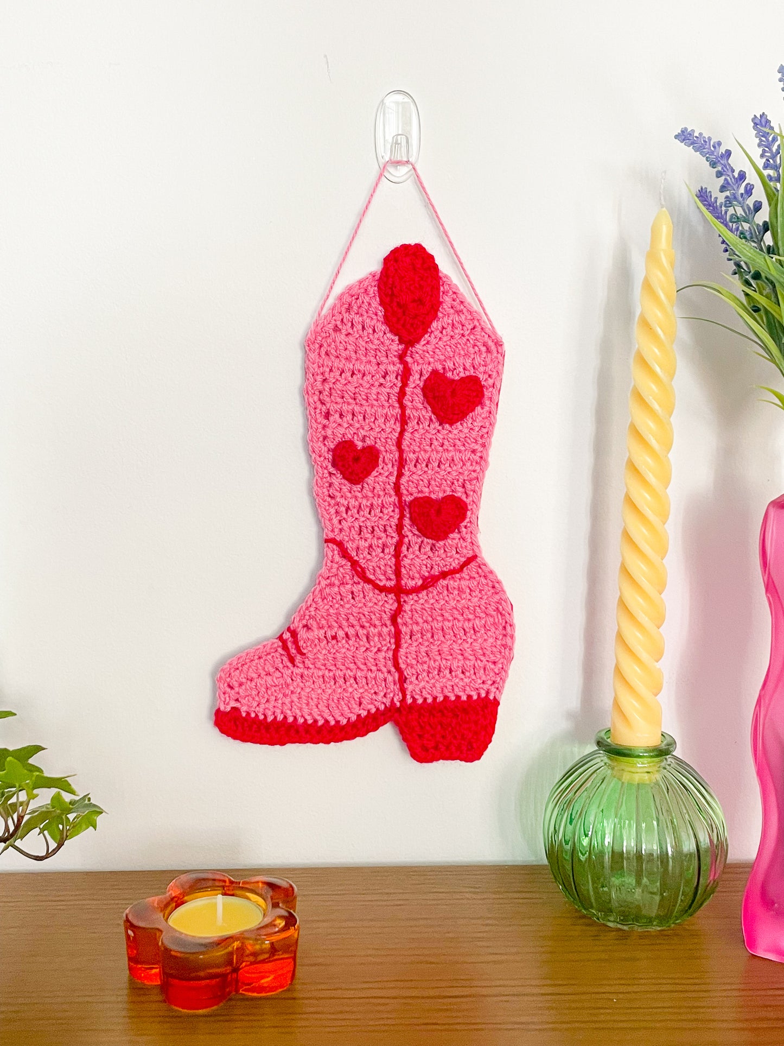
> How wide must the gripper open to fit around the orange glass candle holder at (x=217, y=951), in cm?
Looks like 7.3 cm.
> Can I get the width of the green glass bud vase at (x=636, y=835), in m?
Around 0.081 m across.
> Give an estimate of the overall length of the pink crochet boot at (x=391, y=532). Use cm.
23.5 cm, roughly.
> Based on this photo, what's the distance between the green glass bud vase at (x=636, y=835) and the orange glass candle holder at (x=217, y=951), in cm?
Around 19.5 cm.
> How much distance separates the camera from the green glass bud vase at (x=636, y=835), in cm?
That's 63.5 cm.
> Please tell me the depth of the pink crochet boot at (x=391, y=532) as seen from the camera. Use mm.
678 mm, roughly.
